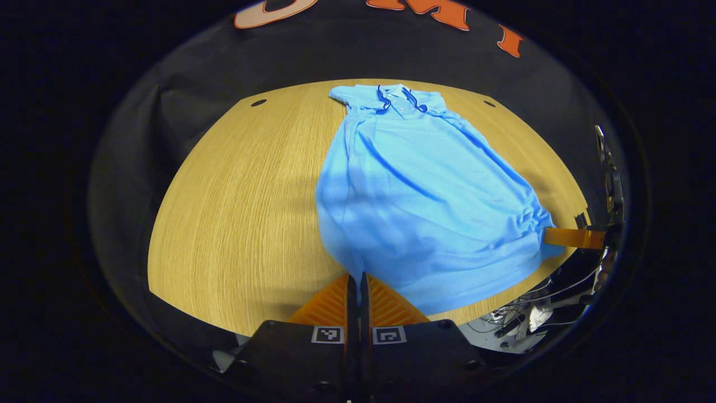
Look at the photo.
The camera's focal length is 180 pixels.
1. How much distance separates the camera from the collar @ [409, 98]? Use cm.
37.9 cm
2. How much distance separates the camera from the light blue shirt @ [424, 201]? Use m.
0.198 m
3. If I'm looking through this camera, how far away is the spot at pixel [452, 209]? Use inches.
7.4 in
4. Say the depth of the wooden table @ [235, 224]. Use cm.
19.9 cm
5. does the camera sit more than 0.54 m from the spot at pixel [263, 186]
No
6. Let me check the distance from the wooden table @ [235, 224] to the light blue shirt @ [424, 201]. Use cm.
24.5 cm
